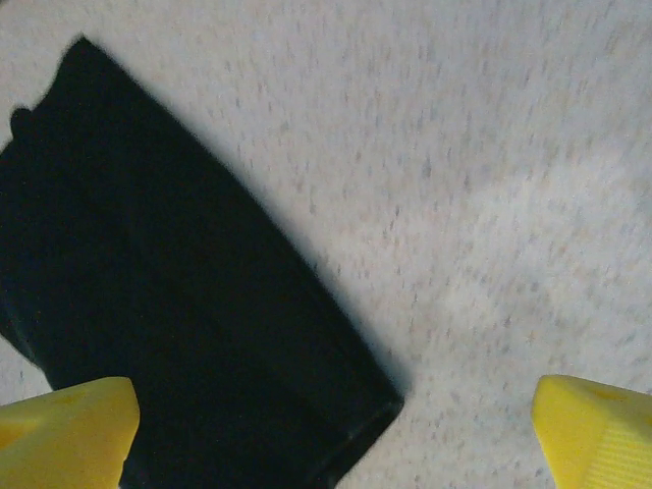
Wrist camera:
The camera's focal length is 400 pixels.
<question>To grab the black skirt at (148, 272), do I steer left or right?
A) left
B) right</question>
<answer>A</answer>
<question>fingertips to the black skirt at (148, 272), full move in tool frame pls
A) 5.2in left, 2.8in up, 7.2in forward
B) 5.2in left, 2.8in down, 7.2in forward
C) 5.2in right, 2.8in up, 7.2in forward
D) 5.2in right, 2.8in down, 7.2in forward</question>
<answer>B</answer>
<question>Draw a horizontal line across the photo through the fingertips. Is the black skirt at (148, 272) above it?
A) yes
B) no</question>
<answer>A</answer>
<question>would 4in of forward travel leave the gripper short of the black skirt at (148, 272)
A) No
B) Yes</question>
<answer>B</answer>
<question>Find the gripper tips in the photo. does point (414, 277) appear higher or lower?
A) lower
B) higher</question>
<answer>B</answer>
